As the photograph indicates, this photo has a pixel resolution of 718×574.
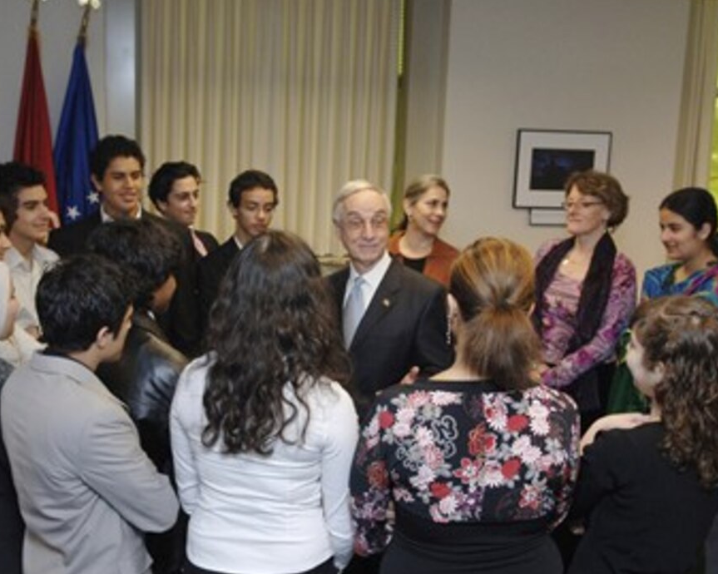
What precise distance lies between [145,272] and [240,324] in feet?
1.73

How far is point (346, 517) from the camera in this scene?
6.16 feet

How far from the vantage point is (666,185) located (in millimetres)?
6078

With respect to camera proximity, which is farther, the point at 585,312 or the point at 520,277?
the point at 585,312

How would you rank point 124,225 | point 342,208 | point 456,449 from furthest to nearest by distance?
point 342,208
point 124,225
point 456,449

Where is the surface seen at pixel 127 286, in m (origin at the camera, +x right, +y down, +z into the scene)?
(-0.50, 0.00, 1.93)

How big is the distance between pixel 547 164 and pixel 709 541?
2.58m

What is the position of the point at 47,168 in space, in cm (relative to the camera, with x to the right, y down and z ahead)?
(-178, -68, 510)

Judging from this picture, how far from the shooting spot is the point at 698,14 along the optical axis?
19.6ft

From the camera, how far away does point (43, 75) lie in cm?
522

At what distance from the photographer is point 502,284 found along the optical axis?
1.80 metres

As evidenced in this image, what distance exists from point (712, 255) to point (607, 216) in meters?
0.42

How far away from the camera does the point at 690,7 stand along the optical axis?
592 centimetres

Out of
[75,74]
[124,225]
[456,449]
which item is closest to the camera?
[456,449]

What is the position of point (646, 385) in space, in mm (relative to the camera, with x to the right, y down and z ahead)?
(588, 202, 1853)

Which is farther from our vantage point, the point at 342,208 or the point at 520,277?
the point at 342,208

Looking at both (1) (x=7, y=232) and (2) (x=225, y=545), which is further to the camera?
(1) (x=7, y=232)

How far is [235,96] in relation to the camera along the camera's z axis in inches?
225

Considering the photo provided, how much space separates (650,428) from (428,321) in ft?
3.33

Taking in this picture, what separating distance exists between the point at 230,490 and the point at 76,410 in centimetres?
34

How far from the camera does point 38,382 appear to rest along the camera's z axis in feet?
5.93

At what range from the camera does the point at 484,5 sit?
5.64 meters

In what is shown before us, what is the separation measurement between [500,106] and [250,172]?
2386 mm
